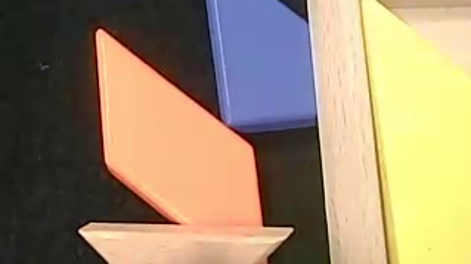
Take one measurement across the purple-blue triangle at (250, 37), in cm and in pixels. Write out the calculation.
Physical size ≈ 2.4 cm
Edges: (212, 42), (307, 31)
Size in the image = √((307 - 212)² + (42 - 31)²) = 96 px
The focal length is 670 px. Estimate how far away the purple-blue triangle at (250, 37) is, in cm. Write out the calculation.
Distance = focal length · physical size / size in the image = 670 · 2.4 / 96 = 16.8 cm
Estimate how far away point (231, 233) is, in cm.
14.6
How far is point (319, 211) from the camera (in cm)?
16.0
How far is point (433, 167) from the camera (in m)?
0.15
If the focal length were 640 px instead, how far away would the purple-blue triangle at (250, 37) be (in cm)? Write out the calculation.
Distance = focal length · physical size / size in the image = 640 · 2.4 / 96 = 16.0 cm
